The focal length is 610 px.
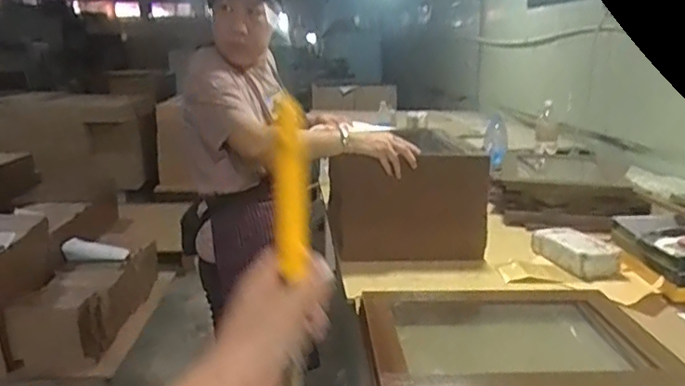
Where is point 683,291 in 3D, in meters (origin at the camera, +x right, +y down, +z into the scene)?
(0.706, 0.205, 1.258)

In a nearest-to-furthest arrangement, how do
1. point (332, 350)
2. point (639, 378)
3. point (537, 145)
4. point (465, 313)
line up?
point (639, 378)
point (465, 313)
point (332, 350)
point (537, 145)

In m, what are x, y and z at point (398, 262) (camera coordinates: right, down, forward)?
(0.136, 0.168, 1.477)

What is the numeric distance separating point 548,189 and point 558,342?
2.376 feet

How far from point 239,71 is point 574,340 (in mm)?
921

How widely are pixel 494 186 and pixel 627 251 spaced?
446mm

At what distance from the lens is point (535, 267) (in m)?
1.45

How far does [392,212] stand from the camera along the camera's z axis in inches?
55.82

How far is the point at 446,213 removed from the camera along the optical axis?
1452mm

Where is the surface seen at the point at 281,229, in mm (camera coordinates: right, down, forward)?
(-43, 26, 434)

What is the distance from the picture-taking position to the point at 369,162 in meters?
1.36

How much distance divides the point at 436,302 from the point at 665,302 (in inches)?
19.63

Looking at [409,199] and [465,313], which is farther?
[409,199]

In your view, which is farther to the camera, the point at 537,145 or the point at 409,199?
the point at 537,145

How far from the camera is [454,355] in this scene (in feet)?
3.76

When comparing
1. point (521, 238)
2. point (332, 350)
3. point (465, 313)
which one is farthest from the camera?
point (332, 350)

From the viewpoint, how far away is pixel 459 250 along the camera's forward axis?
1.49m

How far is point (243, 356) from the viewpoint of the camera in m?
0.39

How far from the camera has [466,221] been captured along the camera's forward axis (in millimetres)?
1466

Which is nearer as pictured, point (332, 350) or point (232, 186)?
point (232, 186)

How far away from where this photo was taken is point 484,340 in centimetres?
116.0

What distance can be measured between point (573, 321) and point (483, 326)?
17.1cm

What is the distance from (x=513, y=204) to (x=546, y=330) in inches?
27.48
